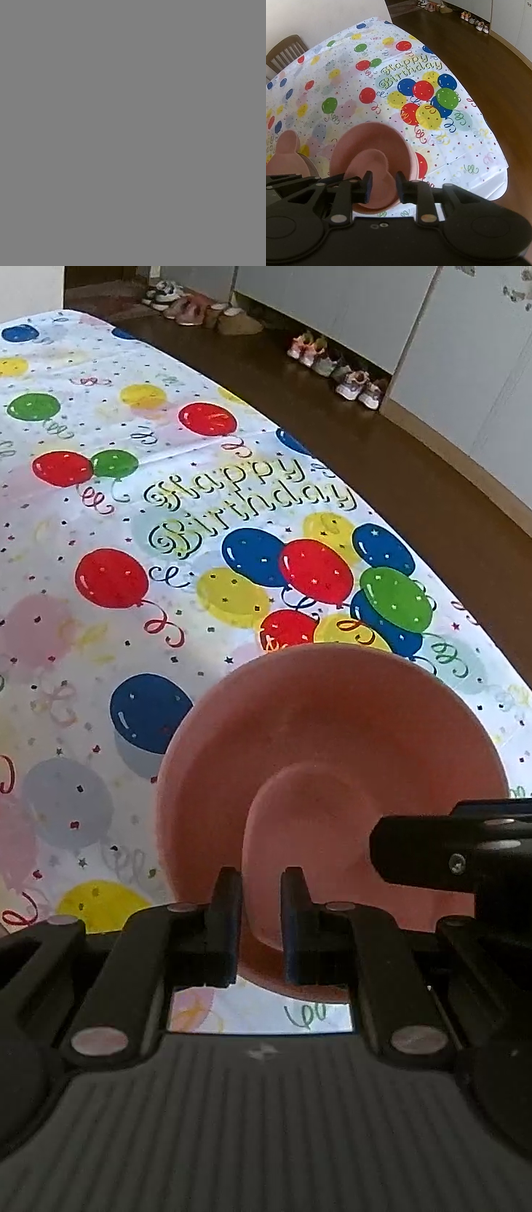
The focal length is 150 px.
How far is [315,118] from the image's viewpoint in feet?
1.142

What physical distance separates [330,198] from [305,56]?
0.678 meters

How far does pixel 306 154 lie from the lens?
31.0cm

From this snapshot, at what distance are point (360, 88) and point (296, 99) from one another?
24.1 centimetres

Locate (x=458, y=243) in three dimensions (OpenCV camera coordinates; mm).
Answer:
(22, 38, 40)

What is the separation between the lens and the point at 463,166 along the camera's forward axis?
23.4 cm

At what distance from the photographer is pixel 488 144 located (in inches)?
9.35

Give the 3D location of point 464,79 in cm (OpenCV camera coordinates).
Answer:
(59.1, -47.6, 121.3)

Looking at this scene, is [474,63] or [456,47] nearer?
[474,63]

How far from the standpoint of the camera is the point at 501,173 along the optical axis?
21.4 cm

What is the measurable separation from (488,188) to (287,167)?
1.278ft

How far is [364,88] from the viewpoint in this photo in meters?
0.349

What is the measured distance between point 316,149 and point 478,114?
1.158 ft

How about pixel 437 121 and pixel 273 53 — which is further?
pixel 273 53

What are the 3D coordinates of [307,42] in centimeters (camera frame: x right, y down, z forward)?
(-76.8, -81.3, 97.9)

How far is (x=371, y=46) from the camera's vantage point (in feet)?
1.390

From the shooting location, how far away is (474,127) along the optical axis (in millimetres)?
256

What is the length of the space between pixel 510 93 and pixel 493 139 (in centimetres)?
124.0

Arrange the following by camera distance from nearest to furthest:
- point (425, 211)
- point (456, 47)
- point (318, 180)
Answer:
point (425, 211) → point (318, 180) → point (456, 47)

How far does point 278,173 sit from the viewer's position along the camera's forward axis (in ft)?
0.820

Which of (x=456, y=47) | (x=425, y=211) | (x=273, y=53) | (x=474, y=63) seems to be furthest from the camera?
(x=456, y=47)

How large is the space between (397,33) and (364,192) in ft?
1.641
